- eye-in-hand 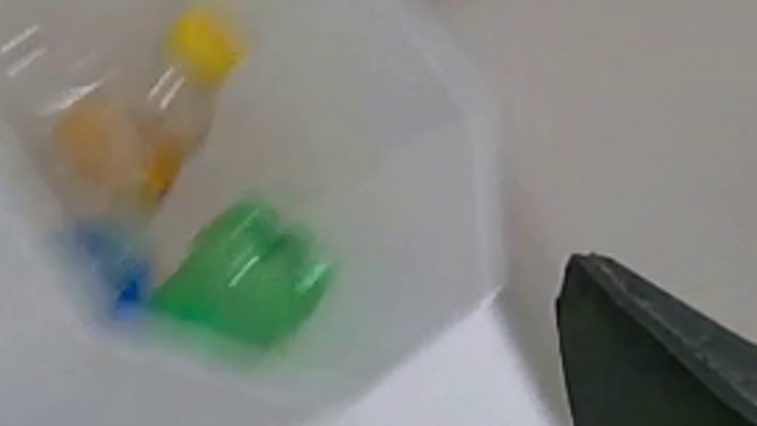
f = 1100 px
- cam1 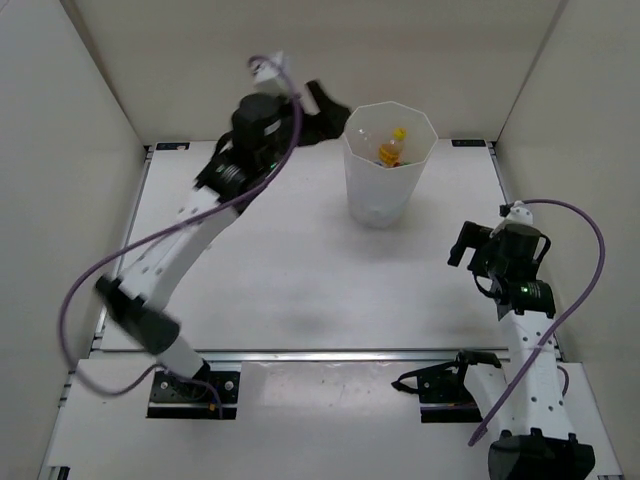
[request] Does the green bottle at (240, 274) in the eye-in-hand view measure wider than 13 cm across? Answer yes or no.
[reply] no
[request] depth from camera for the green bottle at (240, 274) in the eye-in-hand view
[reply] about 49.4 cm
